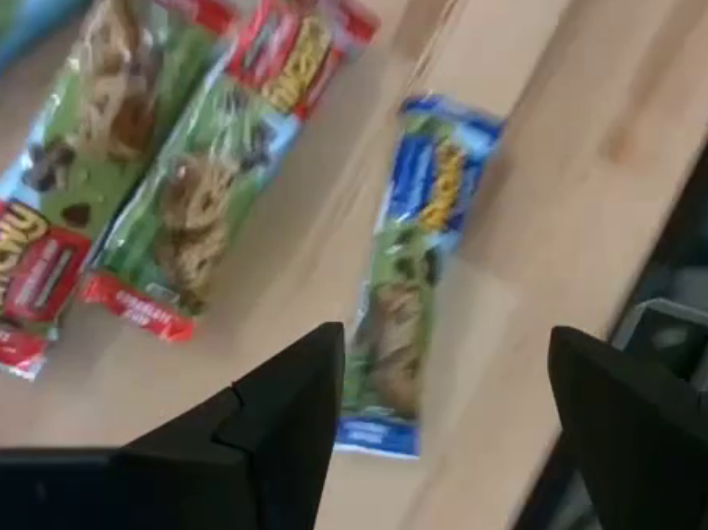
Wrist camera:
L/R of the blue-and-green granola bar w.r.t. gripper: Left
